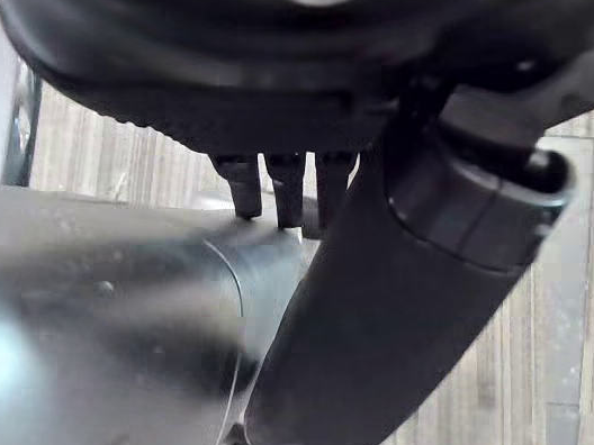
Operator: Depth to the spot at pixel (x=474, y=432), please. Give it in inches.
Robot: 22 in.
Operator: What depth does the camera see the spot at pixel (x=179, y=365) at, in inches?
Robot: 3 in.
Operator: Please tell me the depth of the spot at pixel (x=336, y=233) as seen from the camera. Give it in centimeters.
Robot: 6 cm.
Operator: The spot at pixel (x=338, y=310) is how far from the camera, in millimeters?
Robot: 65 mm.
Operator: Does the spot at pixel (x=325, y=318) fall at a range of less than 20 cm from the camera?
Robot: Yes.
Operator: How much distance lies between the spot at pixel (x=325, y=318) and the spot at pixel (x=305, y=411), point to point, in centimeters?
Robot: 3 cm.
